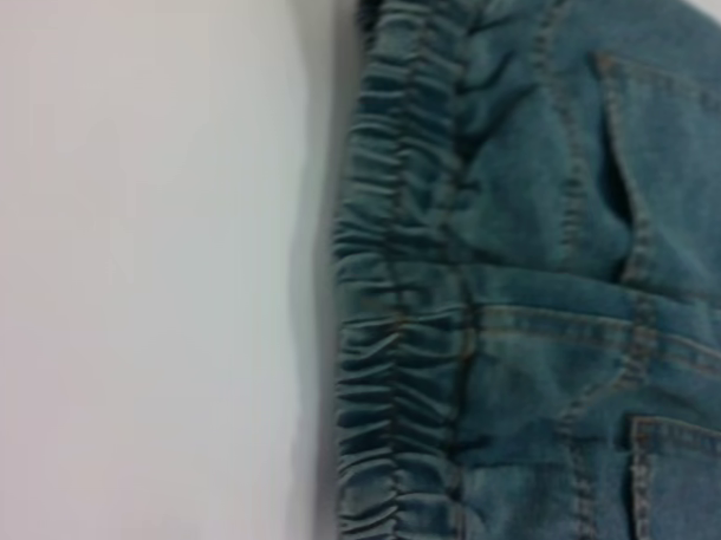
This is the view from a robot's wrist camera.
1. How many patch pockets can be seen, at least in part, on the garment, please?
Two patch pockets are partly visible.
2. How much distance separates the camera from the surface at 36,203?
188 mm.
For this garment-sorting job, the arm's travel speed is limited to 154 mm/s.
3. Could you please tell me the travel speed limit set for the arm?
154 mm/s
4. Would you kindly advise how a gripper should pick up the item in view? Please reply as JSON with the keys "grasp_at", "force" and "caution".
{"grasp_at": "a fold of the gathered edge", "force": "firm but not crushing", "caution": "lift slowly, as the fabric is soft and may stretch or sag"}
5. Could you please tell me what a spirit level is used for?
A spirit level is used to check whether a surface is truly horizontal or vertical.
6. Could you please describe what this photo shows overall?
A blue denim garment with a gathered, elastic-looking waistband lies on the right side of the view, turned sideways. The left side is a plain, pale surface with nothing on it. The picture is slightly blurry, and visible stitching runs along the seams of the fabric.
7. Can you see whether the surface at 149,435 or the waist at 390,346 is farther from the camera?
The waist at 390,346.
